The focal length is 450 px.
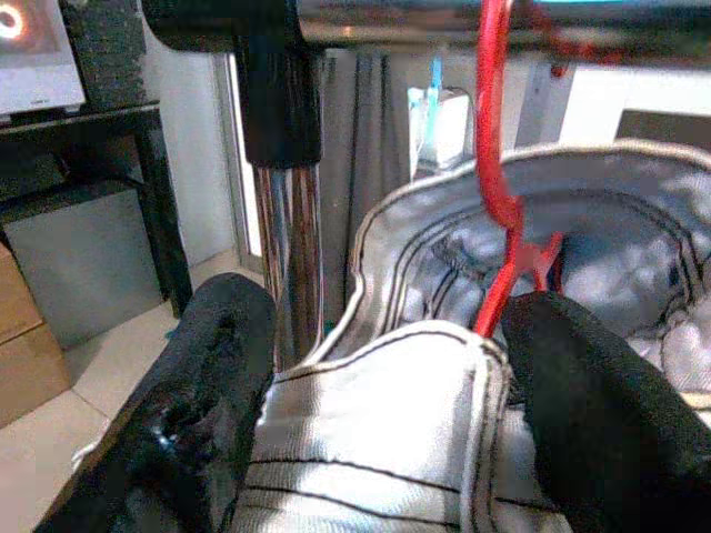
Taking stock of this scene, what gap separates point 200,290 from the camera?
0.091m

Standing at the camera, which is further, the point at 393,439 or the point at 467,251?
the point at 467,251

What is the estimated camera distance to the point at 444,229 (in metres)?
0.159

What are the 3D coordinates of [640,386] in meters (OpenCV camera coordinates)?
(0.043, 0.019, 0.066)

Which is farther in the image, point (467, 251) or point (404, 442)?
point (467, 251)

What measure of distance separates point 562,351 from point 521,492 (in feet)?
0.092

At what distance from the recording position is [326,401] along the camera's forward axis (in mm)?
105

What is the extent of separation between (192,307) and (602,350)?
0.236ft

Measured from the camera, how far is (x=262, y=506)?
9.2 cm

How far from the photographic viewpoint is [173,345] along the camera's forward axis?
2.82 inches

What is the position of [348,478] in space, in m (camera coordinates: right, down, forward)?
(-0.001, 0.043, 0.088)

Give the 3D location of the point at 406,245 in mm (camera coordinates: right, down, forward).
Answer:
(19, -6, 164)

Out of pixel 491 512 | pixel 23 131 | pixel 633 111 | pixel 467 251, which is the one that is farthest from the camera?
pixel 23 131

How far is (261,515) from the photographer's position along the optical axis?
0.090 meters

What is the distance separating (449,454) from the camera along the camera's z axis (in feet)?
0.280

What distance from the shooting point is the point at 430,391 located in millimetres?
93

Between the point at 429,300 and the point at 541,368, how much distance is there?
3.27 inches

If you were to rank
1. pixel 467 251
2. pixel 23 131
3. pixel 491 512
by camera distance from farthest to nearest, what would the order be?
pixel 23 131 → pixel 467 251 → pixel 491 512

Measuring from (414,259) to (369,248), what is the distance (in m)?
0.018

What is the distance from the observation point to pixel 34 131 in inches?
36.41

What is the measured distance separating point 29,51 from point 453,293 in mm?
1085

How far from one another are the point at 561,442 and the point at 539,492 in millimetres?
13

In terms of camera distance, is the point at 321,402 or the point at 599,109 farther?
the point at 599,109
